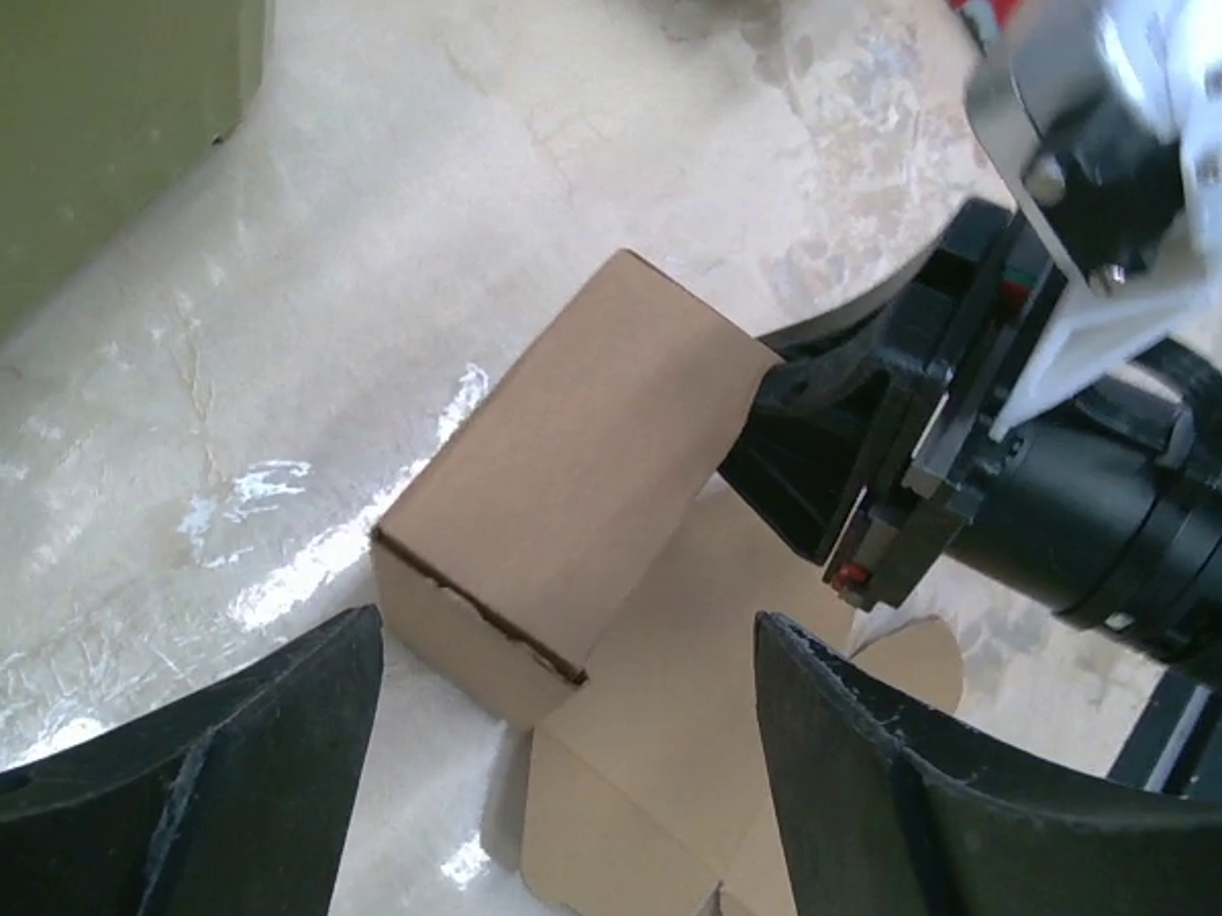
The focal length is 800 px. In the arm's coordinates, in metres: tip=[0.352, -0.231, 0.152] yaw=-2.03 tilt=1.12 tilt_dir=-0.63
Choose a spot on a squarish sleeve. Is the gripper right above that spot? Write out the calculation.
Squarish sleeve: at (566, 460)
Where the gripper would land: (514, 641)
Offset right in the picture: about 0.012 m
Offset up in the picture: about 0.044 m
Picture right, in the arm's axes = (cos(yaw), sin(yaw)) = (cos(-2.03), sin(-2.03)) = (-0.443, -0.896)
Picture up, in the arm's axes = (-sin(yaw), cos(yaw)) = (0.896, -0.443)
Move = offset right * picture right + offset up * picture up = 0.012 * (-0.443, -0.896) + 0.044 * (0.896, -0.443) = (0.034, -0.030) m
Goal = tip + move = (0.352, -0.231) + (0.034, -0.030) = (0.386, -0.261) m
Length of the move = sqrt(0.034^2 + (-0.030)^2) = 0.045 m
Lined up (within 0.02 m)? 0.045 >= 0.02, so no
